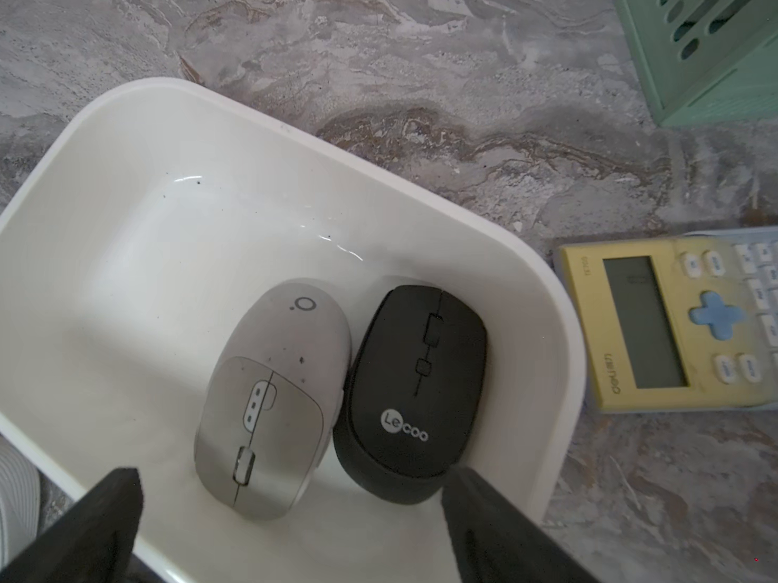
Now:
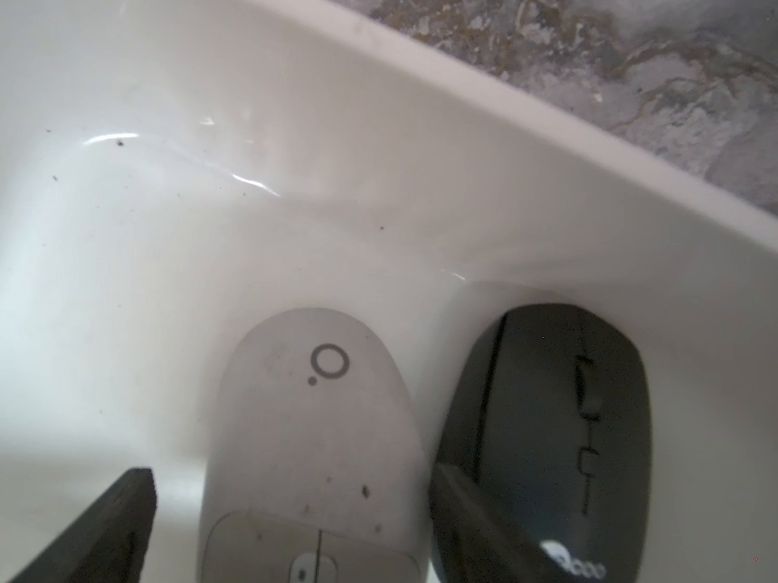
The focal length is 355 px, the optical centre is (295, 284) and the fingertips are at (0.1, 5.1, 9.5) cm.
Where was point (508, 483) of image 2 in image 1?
[371, 370]
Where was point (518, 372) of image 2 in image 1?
[392, 316]
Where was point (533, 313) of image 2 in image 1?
[411, 289]
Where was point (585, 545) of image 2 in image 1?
[413, 416]
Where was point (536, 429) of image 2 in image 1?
[394, 347]
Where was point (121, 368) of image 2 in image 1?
[173, 295]
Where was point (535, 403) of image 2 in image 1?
[397, 334]
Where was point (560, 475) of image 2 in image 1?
[404, 372]
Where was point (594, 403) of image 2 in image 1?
[433, 337]
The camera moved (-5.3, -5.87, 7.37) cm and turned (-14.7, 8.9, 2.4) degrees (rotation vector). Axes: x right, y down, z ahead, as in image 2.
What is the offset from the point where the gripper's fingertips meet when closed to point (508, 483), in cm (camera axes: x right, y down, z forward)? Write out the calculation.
Same point in image 1: (371, 370)
Lens distortion: small
With the camera's turn undone = (371, 370) rotated by (14.7, -8.9, -2.4) degrees = (315, 274)
Shift in y = 274 - 483 = -209 px
Pixels from centre = 274 - 284 = -10 px
Depth = (focal length × move down - pixels from centre × move ahead) / shift = (355 × (-5.87) - (-10) × 7.37) / (-209) = (-2083.85 - (-73.7)) / (-209) = -2010.15 / (-209) = 9.6 cm
Right of the camera ≈ 5.8 cm
Down from the camera ≈ 5.1 cm
From the fingertips = (right, down, depth) - fingertips = (5.8, 5.1, 9.6) - (0.1, 5.1, 9.5) = (5.7, 0.0, 0.1) cm
If I closed now, would that point be between the fingertips? no
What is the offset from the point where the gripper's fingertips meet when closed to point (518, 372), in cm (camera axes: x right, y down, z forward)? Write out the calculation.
Same point in image 1: (392, 316)
Lens distortion: small
With the camera's turn undone = (392, 316) rotated by (14.7, -8.9, -2.4) degrees = (335, 222)
Shift in x = 335 - 518 = -183 px
Pixels from centre = 335 - 295 = 40 px
Depth = (focal length × move right - pixels from centre × move ahead) / shift = (355 × (-5.3) - 40 × 7.37) / (-183) = (-1881.5 - 294.8) / (-183) = -2176.3 / (-183) = 11.9 cm
Right of the camera ≈ 7.5 cm
Down from the camera ≈ 2.8 cm
From the fingertips = (right, down, depth) - fingertips = (7.5, 2.8, 11.9) - (0.1, 5.1, 9.5) = (7.4, -2.3, 2.4) cm
If I closed now, would that point be between the fingertips? no
